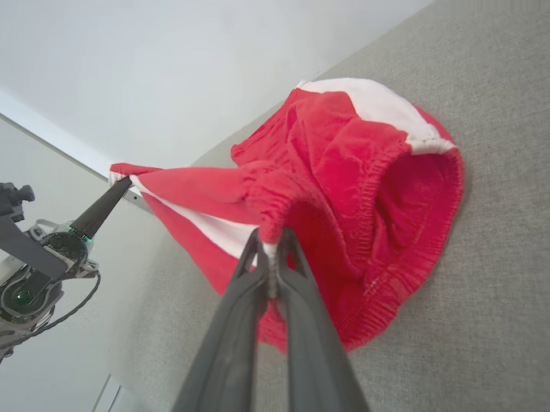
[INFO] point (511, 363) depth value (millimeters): 110
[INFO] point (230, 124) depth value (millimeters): 779
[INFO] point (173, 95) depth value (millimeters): 770
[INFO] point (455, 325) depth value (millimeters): 132
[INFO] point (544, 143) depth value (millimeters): 148
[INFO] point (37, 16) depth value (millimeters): 652
